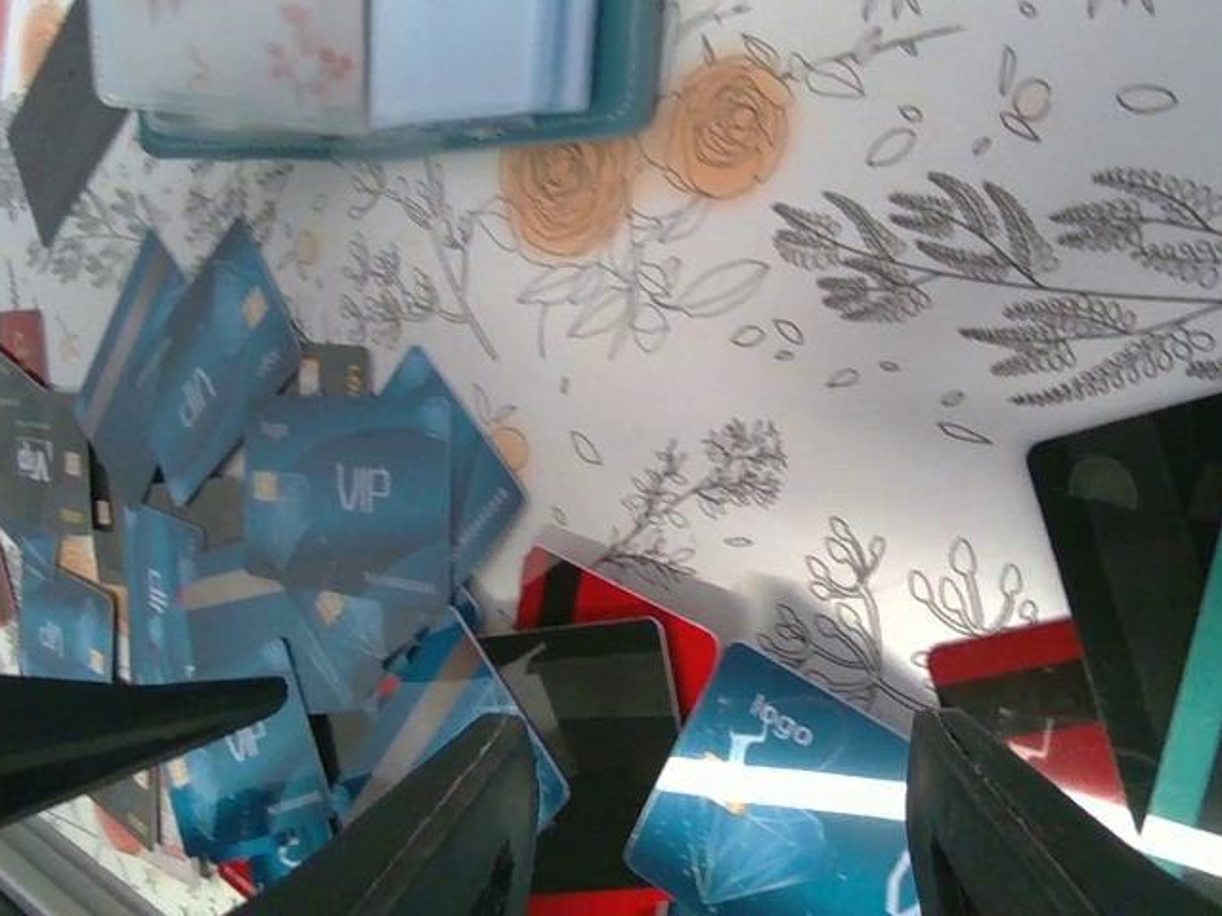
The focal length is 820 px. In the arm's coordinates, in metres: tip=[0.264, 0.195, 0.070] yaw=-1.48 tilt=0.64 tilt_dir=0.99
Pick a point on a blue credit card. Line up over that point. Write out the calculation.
Blue credit card: at (769, 834)
Spot straight below the gripper: (909, 634)
Gap right in the image ≈ -0.020 m
Gap up in the image ≈ -0.036 m
Image right, in the arm's axes = (cos(yaw), sin(yaw)) = (cos(-1.48), sin(-1.48)) = (0.091, -0.996)
Image up, in the arm's axes = (-sin(yaw), cos(yaw)) = (0.996, 0.091)
Move = gap right * image right + gap up * image up = -0.020 * (0.091, -0.996) + (-0.036) * (0.996, 0.091) = (-0.038, 0.017) m
New position = tip + move = (0.264, 0.195) + (-0.038, 0.017) = (0.226, 0.212) m
Length of the move = sqrt((-0.038)^2 + 0.017^2) = 0.042 m
Lined up before the move (within 0.02 m)? 0.042 >= 0.02, so no
